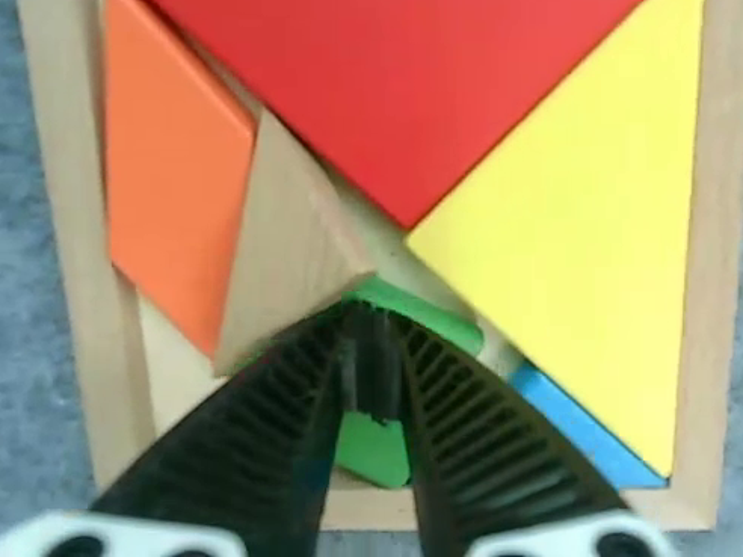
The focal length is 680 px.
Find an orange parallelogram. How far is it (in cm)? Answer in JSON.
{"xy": [175, 181], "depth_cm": 11.9}
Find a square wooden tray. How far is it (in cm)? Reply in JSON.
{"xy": [64, 135], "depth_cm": 12.0}
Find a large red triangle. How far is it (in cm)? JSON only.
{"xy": [402, 43], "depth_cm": 11.1}
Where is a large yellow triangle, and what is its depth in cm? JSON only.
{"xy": [583, 242], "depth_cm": 11.8}
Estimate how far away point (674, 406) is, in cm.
12.6
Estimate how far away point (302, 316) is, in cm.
12.2
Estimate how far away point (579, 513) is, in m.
0.079
